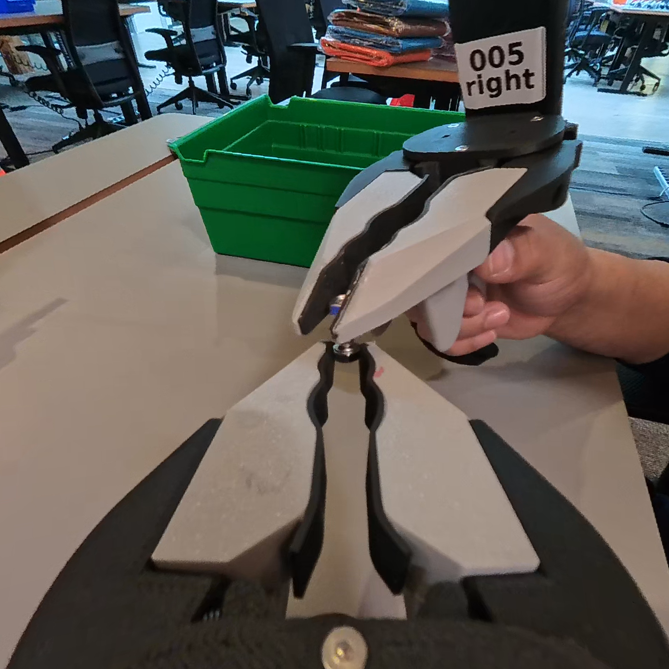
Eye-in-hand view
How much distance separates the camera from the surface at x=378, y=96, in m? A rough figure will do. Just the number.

2.25

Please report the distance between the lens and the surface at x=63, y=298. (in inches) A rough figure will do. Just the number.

14

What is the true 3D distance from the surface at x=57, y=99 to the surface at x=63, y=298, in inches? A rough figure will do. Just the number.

147

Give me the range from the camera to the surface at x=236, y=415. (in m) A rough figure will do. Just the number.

0.10

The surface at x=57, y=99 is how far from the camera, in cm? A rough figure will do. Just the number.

320

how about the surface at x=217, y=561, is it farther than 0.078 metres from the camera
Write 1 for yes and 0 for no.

0

